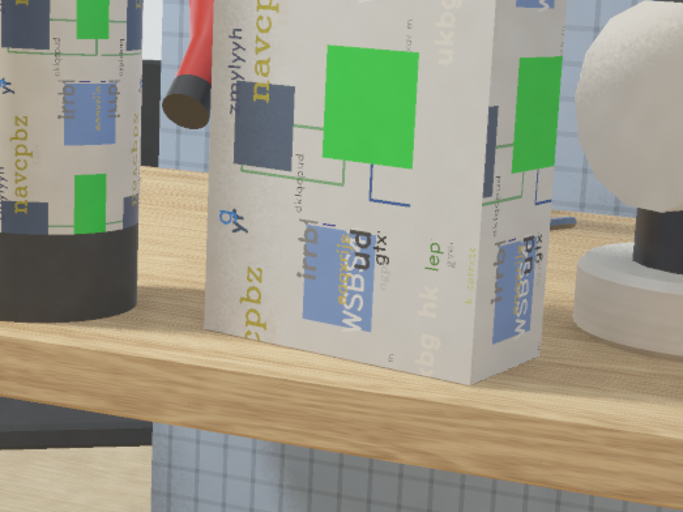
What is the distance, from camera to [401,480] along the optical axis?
1.325 meters

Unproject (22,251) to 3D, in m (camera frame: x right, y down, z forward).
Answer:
(-0.140, -0.002, 0.654)

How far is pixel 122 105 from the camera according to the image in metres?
0.665

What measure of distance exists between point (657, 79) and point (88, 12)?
249mm

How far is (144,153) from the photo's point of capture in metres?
2.050

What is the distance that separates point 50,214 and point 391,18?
178 mm

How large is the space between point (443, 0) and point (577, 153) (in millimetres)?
664

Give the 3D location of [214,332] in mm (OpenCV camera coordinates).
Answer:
(-56, 34, 659)

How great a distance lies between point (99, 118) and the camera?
0.656m

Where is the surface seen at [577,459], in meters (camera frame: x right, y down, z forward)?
(0.090, 0.077, 0.556)

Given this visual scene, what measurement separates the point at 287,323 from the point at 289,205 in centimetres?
5.1

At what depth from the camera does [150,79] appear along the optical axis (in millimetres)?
2033

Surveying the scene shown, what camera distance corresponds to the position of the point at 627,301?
2.138 feet

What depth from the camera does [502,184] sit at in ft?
1.927

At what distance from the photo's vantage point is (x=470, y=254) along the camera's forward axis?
581 millimetres

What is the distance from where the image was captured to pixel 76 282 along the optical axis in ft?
2.176
